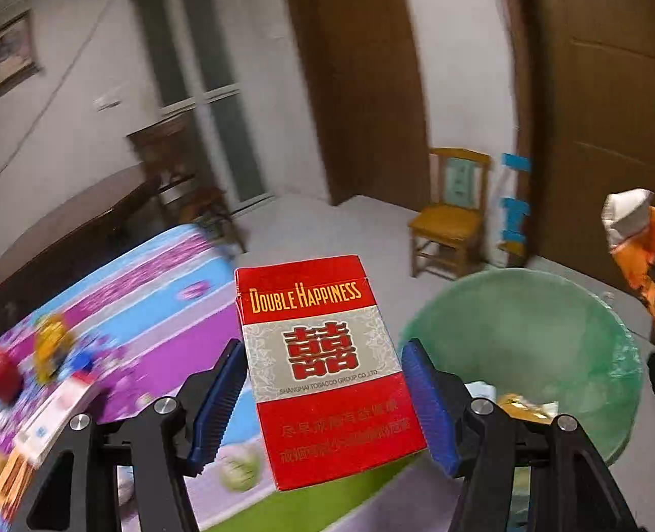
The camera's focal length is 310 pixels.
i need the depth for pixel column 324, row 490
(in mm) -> 166
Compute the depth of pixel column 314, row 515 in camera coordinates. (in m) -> 0.151
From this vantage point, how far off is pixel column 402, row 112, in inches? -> 59.2
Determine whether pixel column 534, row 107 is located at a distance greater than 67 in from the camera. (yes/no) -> no
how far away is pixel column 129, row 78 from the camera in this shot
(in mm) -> 1487
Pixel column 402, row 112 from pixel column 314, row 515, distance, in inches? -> 67.7
